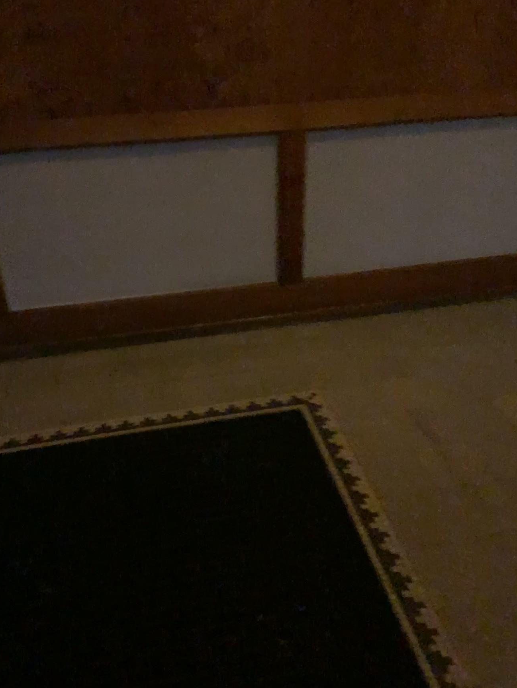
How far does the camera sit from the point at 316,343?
2.80 m

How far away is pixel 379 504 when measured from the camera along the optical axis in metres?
1.98

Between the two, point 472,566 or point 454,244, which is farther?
point 454,244

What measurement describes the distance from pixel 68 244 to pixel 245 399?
3.15ft

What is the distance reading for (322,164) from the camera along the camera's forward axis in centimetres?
263

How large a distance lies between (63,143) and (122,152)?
0.73ft

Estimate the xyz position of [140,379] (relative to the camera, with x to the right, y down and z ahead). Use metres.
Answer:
(-0.48, 0.14, 2.58)

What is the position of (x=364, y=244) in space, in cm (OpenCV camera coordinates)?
(48, -45, 286)

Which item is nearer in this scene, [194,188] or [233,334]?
[194,188]

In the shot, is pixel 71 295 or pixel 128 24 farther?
pixel 71 295

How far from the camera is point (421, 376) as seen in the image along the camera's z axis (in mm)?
2574

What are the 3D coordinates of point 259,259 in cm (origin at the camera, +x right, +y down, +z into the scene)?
(1, -37, 279)

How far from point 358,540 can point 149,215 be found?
1.50 meters

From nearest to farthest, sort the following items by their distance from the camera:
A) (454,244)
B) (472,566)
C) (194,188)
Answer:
(472,566)
(194,188)
(454,244)

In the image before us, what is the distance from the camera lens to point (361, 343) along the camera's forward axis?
279 centimetres

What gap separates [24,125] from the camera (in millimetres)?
2288

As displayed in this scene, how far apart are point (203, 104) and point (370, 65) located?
67 cm

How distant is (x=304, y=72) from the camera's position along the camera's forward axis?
239 cm

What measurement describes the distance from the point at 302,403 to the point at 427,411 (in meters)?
0.46

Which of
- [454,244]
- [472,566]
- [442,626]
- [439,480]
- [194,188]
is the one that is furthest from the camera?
[454,244]

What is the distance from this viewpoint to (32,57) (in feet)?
7.14

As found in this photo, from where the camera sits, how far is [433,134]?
265 cm

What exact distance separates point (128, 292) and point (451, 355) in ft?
4.59
